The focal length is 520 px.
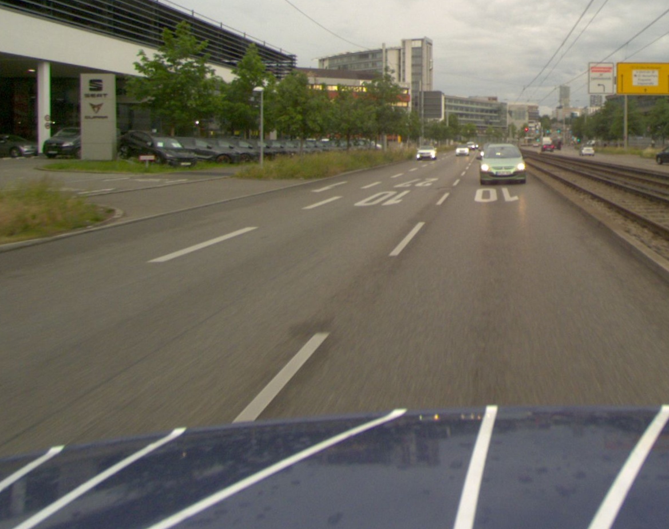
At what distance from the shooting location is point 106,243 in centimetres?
1177

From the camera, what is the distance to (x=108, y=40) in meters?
41.1

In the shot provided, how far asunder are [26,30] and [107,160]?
10.9 m

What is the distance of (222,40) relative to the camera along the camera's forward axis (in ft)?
182

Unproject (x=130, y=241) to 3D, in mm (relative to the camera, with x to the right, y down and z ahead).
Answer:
(-3645, -570, 11724)

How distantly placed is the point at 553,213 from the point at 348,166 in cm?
2127

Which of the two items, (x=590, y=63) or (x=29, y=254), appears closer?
(x=29, y=254)

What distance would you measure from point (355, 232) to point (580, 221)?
449 cm

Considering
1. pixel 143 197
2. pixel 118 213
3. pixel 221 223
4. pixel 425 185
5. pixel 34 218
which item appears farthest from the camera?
pixel 425 185

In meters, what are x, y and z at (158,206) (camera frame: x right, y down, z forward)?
(-4.61, -1.74, 16.67)

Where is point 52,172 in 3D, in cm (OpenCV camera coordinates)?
(-1187, -442, 2756)

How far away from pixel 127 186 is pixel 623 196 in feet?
55.4

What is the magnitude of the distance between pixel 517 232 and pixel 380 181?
1502cm

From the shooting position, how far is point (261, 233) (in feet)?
37.4

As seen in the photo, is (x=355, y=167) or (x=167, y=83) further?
(x=167, y=83)

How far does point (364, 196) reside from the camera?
17767 millimetres

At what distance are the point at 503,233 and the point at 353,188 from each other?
12.0 meters

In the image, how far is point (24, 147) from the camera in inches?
1512

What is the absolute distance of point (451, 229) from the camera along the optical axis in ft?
33.1

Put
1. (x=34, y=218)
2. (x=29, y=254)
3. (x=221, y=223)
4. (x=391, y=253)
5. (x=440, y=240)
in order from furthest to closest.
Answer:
(x=221, y=223) → (x=34, y=218) → (x=29, y=254) → (x=440, y=240) → (x=391, y=253)

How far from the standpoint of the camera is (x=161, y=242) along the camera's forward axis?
11.3 m

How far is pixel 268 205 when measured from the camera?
661 inches

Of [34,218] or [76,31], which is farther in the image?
[76,31]
